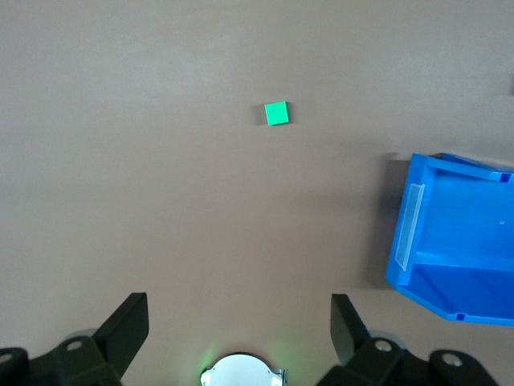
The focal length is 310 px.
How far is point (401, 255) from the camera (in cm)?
52.5
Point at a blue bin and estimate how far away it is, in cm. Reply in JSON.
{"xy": [452, 256], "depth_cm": 56.8}
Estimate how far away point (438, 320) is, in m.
0.621
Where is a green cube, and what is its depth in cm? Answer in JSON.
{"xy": [275, 110], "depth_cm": 51.1}
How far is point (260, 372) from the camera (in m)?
0.666
